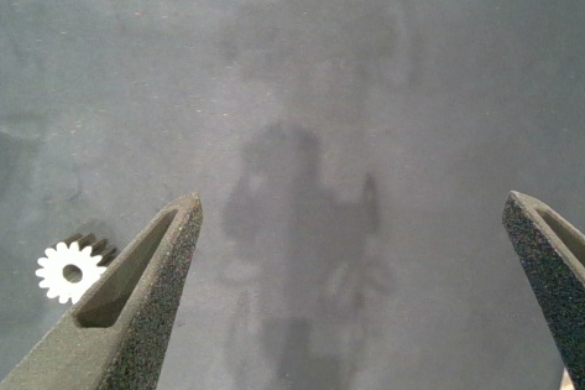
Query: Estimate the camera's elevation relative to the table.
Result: The camera is at 33.3 centimeters.
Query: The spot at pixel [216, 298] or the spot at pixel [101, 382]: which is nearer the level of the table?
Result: It's the spot at pixel [216, 298].
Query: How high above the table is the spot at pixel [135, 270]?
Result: Its height is 24.1 centimeters.
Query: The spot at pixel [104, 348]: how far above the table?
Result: Its height is 26.4 centimeters.
